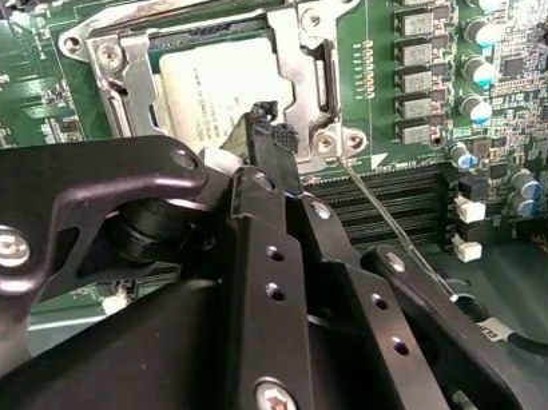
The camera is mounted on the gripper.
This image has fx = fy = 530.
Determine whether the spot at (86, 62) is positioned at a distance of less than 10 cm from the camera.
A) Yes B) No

B

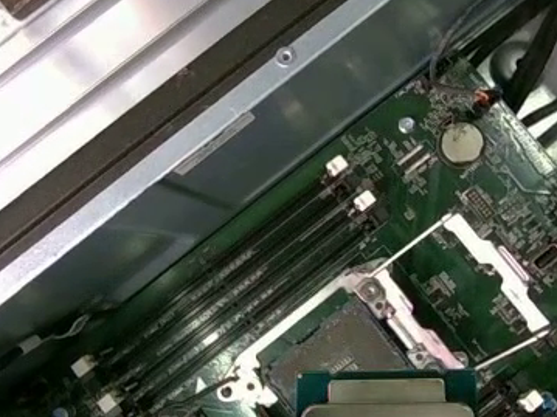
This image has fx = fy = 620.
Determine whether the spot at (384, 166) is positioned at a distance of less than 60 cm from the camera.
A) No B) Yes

B

